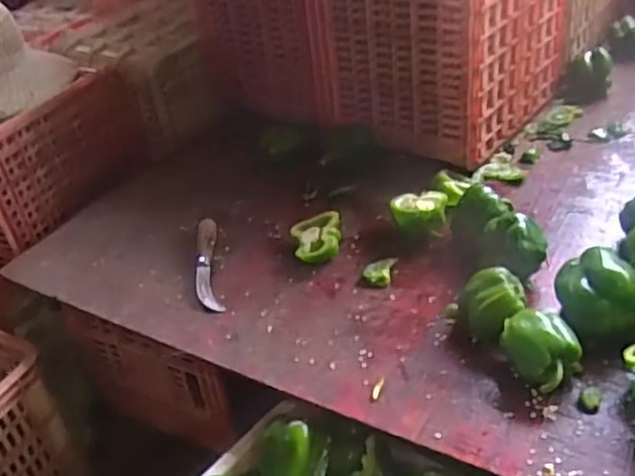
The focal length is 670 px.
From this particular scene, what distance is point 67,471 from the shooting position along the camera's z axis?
108.0cm

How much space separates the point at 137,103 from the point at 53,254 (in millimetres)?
420

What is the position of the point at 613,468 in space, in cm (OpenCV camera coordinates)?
(27.3, 21.2, 62.1)

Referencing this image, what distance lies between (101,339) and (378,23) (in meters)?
0.67

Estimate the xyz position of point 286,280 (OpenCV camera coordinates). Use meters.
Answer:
(-0.042, 0.058, 0.912)

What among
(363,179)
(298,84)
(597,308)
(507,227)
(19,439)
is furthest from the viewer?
(298,84)

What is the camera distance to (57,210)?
4.111 feet

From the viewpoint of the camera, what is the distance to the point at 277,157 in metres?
1.18

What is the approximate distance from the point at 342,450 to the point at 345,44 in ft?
2.26

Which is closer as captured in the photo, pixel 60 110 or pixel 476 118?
pixel 476 118

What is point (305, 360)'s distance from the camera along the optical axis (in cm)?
77.9

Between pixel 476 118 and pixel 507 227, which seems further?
pixel 476 118

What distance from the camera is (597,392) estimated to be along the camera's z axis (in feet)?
2.29

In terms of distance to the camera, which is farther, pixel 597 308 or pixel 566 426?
pixel 597 308

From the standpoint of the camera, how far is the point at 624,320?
742mm

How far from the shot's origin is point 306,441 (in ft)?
2.34

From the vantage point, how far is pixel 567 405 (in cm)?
68.9

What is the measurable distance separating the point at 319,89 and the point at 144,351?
21.47 inches

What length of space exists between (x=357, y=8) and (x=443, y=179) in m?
0.32

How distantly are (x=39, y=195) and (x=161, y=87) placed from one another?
0.34m

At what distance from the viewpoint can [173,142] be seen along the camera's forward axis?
4.660ft

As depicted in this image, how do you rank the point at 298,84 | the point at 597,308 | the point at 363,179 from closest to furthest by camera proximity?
the point at 597,308
the point at 363,179
the point at 298,84

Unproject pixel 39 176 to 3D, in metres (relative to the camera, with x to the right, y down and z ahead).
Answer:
(-0.500, -0.110, 1.211)
